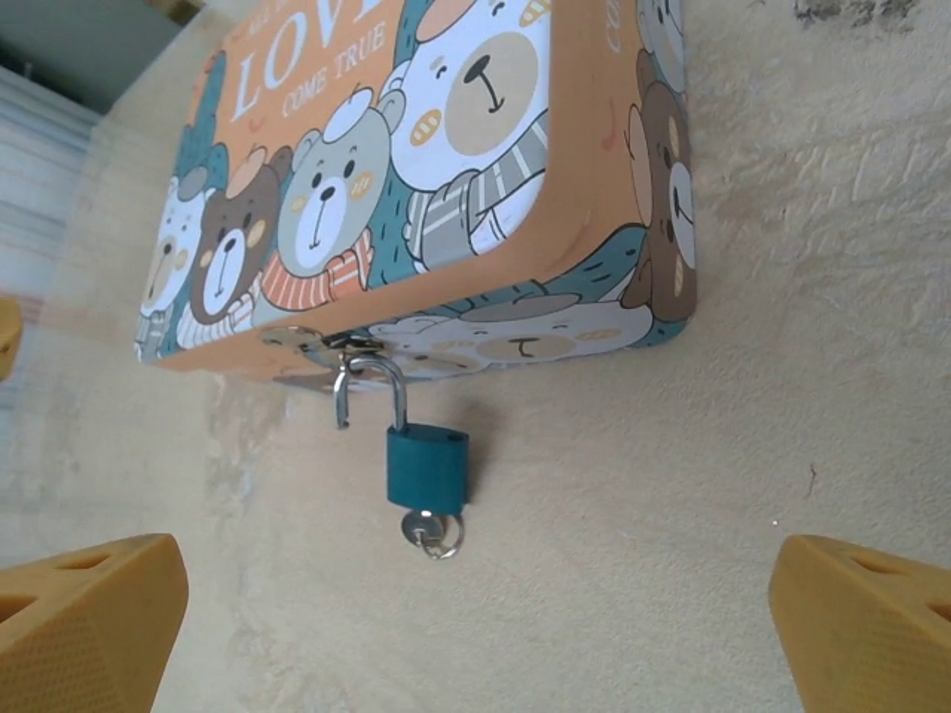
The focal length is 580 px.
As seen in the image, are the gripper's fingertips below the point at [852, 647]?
No.

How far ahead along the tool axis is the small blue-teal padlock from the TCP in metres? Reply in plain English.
Ignoring sideways offset, the small blue-teal padlock is ahead of the fingertips along the gripper's pointing direction by 0.070 m.

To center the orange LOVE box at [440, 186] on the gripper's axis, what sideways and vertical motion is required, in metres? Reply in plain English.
The sideways and vertical offset from the gripper's axis to the orange LOVE box at [440, 186] is 0.008 m to the left and 0.054 m up.

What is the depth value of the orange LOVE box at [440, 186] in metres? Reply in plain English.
The camera is separated from the orange LOVE box by 0.110 m.

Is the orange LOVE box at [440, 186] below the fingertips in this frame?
No.

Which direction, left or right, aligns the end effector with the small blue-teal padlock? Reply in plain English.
With the gripper as reference, the small blue-teal padlock sits to the left.

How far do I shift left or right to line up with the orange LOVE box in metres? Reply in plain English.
In the left-right direction, the orange LOVE box is displaced from the claw by 0.008 m to the left.

